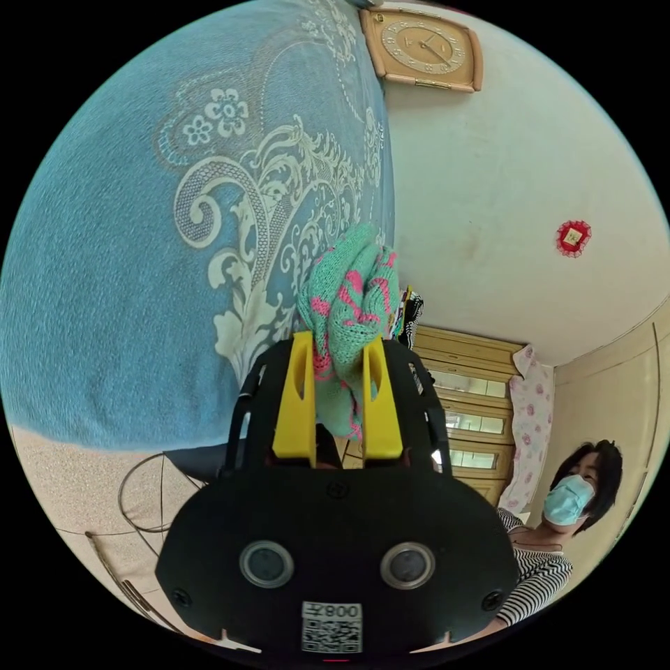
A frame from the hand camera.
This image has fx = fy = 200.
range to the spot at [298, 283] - 224 mm
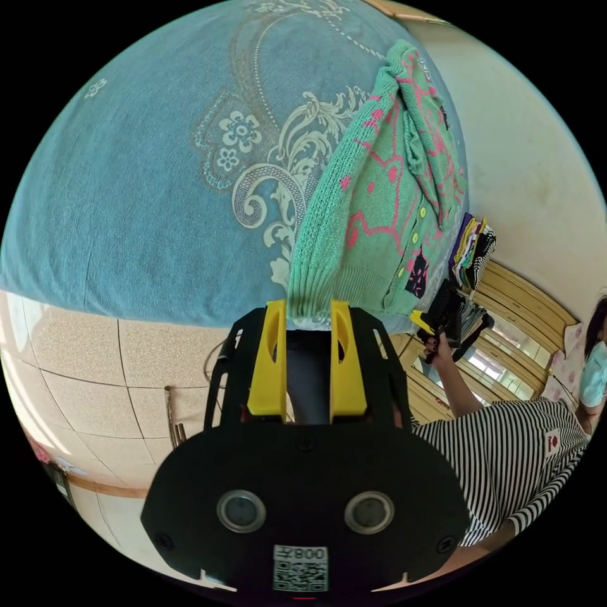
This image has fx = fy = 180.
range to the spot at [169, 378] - 826 mm
